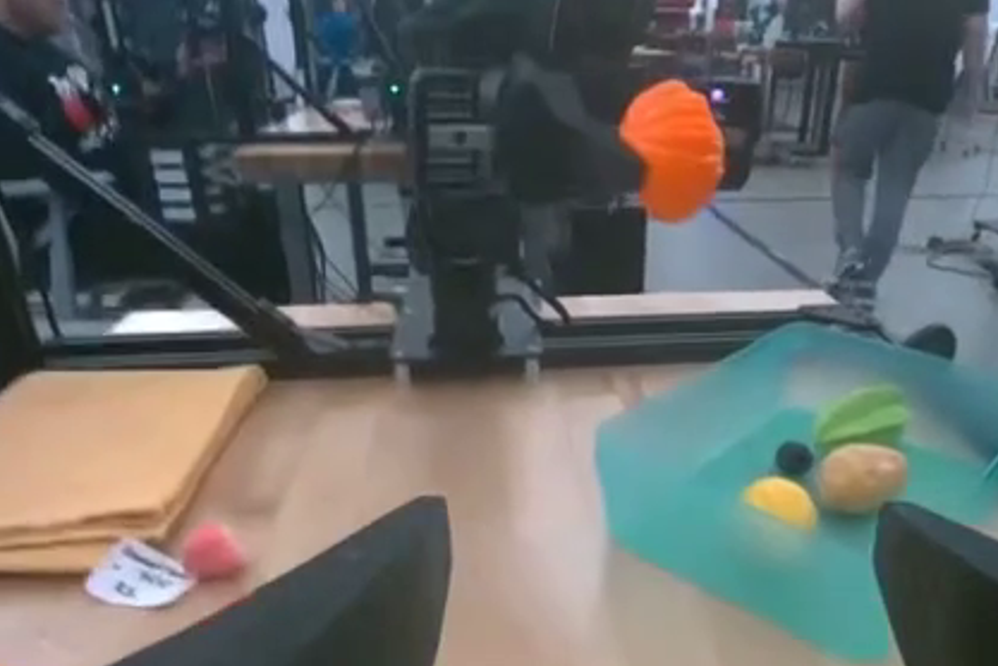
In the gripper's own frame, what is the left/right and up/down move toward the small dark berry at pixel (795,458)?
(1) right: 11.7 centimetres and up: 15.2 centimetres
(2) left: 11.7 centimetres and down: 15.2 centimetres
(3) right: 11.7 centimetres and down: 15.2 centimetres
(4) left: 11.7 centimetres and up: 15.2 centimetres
3
